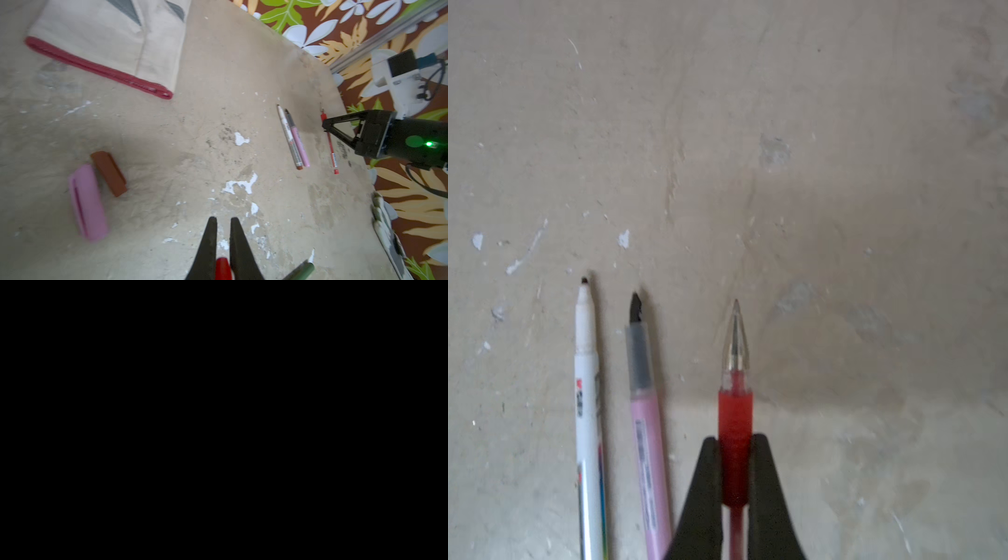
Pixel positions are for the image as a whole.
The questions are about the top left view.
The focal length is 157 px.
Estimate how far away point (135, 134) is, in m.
0.169
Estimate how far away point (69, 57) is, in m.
0.150
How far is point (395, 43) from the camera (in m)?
0.550
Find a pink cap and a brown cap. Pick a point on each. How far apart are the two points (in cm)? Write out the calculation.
Pink cap: at (87, 201), depth ≈ 12.6 cm
Brown cap: at (108, 173), depth ≈ 14.0 cm
Offset in the image plane ≈ 2.0 cm
Depth offset = 14.0 - 12.6 = 1.4 cm
Total distance = sqrt(offset in the image plane^2 + depth offset^2) = sqrt(2.0^2 + 1.4^2) = 2.4 cm
